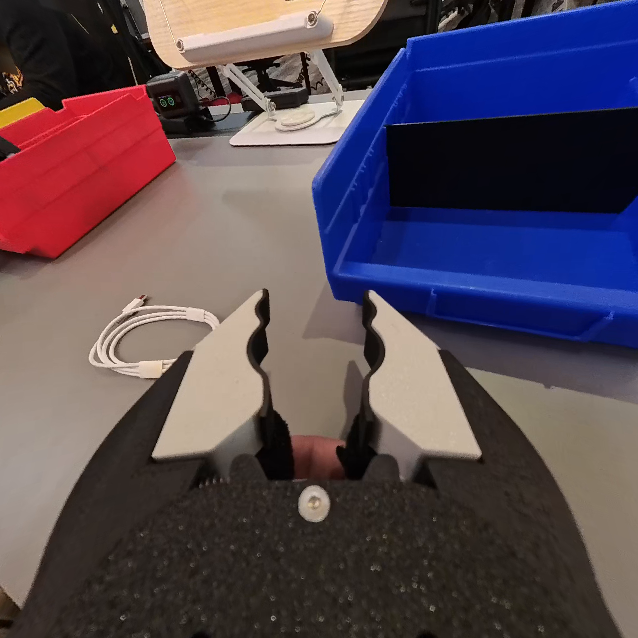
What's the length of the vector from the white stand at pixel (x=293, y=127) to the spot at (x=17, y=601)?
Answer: 57.9 cm.
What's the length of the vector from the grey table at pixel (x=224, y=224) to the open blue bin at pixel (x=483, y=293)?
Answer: 29.3 cm.
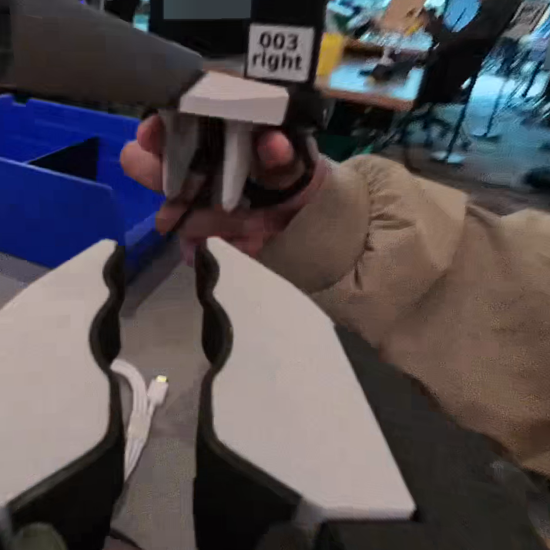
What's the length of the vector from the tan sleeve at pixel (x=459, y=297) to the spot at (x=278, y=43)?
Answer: 21.8 cm.
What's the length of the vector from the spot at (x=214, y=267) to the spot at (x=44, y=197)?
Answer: 32.1 cm.
